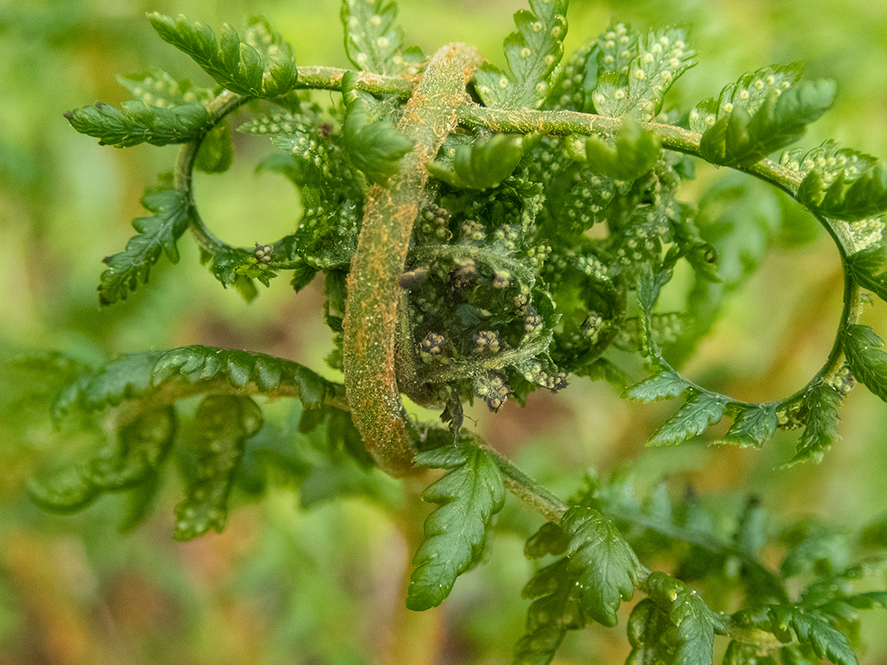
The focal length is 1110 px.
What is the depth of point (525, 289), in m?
0.111
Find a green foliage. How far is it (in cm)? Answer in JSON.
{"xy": [454, 520], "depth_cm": 11.2}
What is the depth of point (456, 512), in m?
0.113
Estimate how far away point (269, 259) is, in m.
0.114
